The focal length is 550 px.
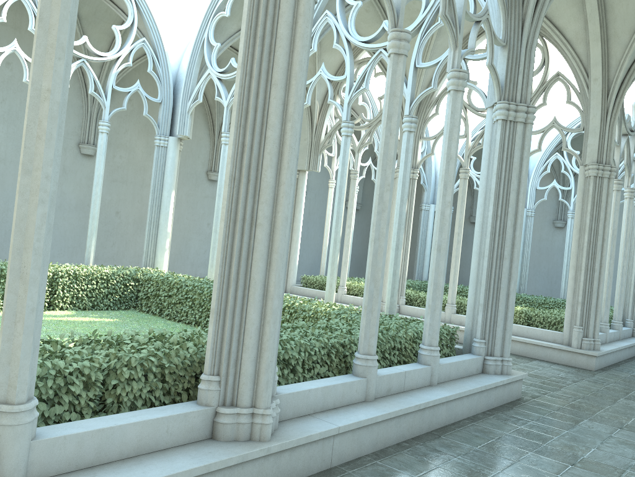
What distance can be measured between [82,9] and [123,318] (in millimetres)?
8854

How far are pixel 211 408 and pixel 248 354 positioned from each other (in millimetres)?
456

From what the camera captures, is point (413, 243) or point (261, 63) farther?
point (413, 243)

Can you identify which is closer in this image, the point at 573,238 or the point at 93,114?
the point at 573,238

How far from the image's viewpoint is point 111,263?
1690 cm

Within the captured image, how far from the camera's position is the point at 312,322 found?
8.43 m

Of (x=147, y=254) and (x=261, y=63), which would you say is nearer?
(x=261, y=63)

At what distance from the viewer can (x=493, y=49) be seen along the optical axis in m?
7.29

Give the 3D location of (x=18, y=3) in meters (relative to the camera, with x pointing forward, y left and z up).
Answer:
(14.42, 7.85, 6.15)

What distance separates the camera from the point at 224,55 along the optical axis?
17568 millimetres

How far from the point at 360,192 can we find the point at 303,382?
21208 millimetres

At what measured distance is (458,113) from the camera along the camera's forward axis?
647cm

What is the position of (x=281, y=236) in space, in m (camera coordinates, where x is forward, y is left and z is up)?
(4.07, 0.26, 0.01)

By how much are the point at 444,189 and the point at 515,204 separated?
1.65 metres

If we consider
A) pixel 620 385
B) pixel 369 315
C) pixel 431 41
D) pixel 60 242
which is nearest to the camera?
pixel 369 315

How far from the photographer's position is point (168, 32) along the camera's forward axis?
14.1 metres

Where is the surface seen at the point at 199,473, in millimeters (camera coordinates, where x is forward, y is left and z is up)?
(3486, 745, -1488)

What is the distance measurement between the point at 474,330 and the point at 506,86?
3.41 m

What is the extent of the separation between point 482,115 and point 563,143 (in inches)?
79.2

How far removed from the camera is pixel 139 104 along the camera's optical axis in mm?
17239

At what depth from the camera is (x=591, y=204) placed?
11.0 m

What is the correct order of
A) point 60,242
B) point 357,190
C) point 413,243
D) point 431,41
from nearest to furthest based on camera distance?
point 431,41 < point 60,242 < point 357,190 < point 413,243

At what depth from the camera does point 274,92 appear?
4075 mm
